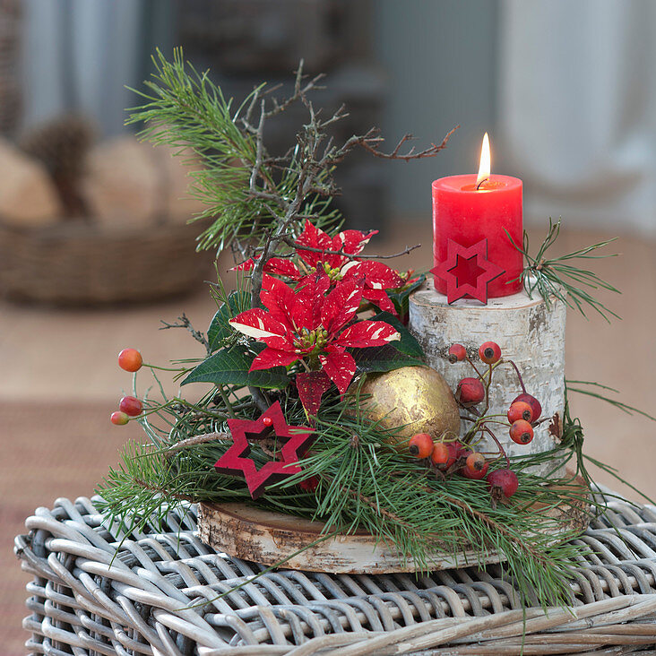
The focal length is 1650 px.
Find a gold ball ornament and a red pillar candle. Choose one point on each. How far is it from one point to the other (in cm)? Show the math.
Gold ball ornament: pixel (411, 402), depth ≈ 102.7 cm
Red pillar candle: pixel (481, 221), depth ≈ 107.4 cm
Difference in the image plane ≈ 12.4 cm
Depth difference = 107.4 − 102.7 = 4.7 cm
Straight-line distance = √(difference in the image plane² + depth difference²) = √(12.4² + 4.7²) = 13.3 cm
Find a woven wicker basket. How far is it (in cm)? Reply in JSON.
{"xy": [400, 610], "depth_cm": 98.6}
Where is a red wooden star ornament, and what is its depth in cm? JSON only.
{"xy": [262, 432], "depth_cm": 102.4}
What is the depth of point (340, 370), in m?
1.017
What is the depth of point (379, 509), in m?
0.984
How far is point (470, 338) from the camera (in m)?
1.065
